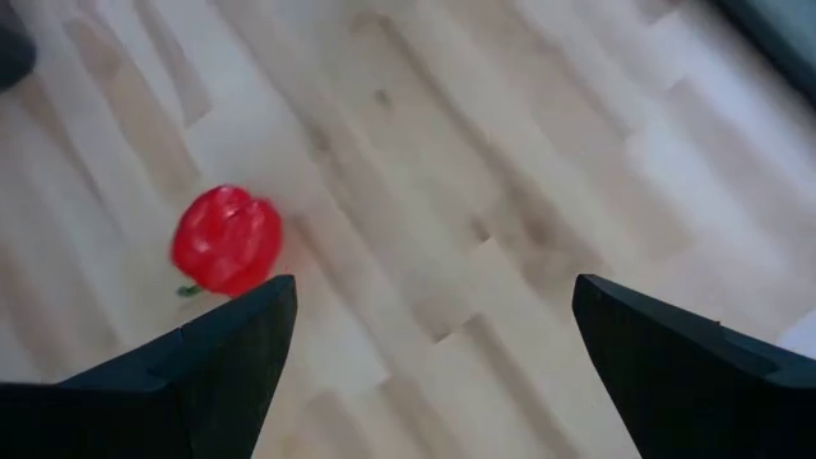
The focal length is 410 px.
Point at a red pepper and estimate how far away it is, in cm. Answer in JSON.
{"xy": [225, 250], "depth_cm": 29.0}
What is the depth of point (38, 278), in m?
0.369
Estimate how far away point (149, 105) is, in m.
0.388
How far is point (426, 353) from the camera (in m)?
0.335
